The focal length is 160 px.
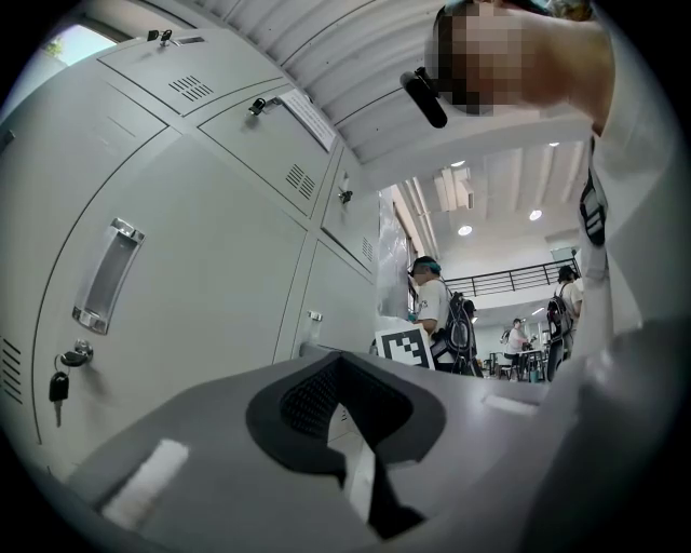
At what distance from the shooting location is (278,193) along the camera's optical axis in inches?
10.29

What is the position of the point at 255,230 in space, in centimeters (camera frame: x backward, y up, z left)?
(-22.0, 6.4, 13.1)

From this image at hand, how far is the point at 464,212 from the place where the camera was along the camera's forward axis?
433.8 centimetres

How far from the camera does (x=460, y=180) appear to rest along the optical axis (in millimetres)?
3556

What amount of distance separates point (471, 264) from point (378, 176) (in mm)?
5665

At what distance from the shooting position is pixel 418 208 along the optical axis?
4354mm

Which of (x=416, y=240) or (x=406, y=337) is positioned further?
(x=416, y=240)

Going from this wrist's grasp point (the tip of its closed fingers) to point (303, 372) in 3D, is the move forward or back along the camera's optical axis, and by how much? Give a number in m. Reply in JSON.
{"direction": "back", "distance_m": 0.035}

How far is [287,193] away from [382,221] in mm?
564

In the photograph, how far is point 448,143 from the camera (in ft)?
3.278

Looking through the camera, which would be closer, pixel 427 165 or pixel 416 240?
pixel 427 165

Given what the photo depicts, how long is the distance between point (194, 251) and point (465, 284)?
681.1 centimetres

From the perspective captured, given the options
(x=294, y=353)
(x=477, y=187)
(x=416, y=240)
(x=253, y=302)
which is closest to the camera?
(x=253, y=302)

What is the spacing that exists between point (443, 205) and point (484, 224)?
1.903 meters

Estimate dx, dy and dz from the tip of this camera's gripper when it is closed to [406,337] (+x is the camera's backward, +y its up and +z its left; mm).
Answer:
(-79, -27, -70)

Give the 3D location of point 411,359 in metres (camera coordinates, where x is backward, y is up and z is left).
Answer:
(-0.173, -0.102, -0.081)

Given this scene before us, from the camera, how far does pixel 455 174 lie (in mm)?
3452

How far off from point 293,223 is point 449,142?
1.561 meters

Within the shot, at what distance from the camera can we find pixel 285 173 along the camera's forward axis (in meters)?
0.281

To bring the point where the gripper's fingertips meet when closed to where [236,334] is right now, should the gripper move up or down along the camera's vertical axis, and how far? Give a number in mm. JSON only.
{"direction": "down", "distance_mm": 23}

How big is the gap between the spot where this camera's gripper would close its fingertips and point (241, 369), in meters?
0.165

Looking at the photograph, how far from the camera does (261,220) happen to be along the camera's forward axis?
0.230 metres

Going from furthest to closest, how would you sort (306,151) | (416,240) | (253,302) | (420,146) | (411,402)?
(416,240) → (420,146) → (306,151) → (253,302) → (411,402)

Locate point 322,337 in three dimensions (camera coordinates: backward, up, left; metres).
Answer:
(-0.296, -0.121, 0.041)

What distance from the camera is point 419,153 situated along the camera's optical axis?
115.7 cm

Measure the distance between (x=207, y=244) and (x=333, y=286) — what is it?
0.792 ft
